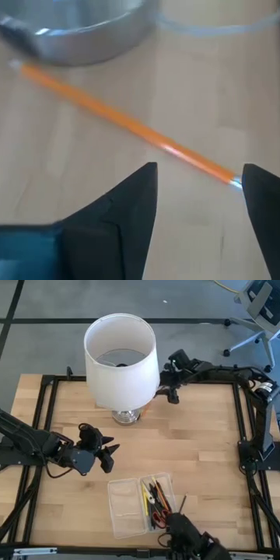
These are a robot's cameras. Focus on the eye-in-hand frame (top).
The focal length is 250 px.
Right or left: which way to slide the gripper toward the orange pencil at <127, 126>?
left
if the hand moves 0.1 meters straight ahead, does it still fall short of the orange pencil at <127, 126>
no
